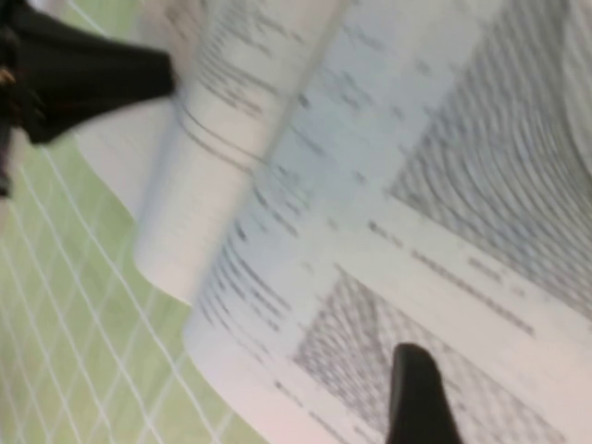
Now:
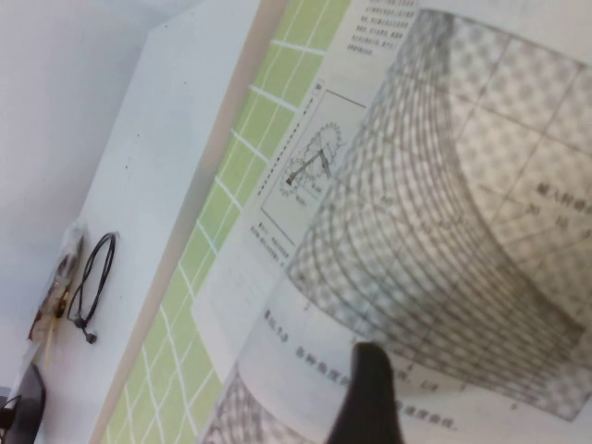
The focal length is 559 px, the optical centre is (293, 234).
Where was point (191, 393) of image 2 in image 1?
[71, 188]
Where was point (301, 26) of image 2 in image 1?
out of view
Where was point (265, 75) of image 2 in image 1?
out of view
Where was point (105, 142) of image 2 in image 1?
out of view
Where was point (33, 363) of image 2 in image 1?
out of view
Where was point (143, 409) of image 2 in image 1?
[31, 214]
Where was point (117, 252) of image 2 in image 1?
out of view
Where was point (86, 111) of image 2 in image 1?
out of view
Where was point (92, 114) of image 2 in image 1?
out of view
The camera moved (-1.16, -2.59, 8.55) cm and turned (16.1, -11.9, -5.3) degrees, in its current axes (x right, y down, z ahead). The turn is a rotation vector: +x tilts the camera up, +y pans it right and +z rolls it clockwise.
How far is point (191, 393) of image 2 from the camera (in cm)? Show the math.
In image 1: (71, 188)
Lens distortion: small
Without the rotation = (71, 188) rotated by (-16.1, 11.9, 5.3) degrees = (193, 331)
Disparity in y = 331 - 393 = -62 px
Pixels from centre = 331 - 234 = 97 px
Depth = (focal length × move down - pixels from centre × move ahead) / disparity = (559 × (-2.59) - 97 × 8.55) / (-62) = (-1447.81 - 829.35) / (-62) = -2277.16 / (-62) = 36.7 cm
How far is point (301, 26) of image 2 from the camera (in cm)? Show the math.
In image 1: out of view, so can't triangulate
Depth ≈ 37.8 cm
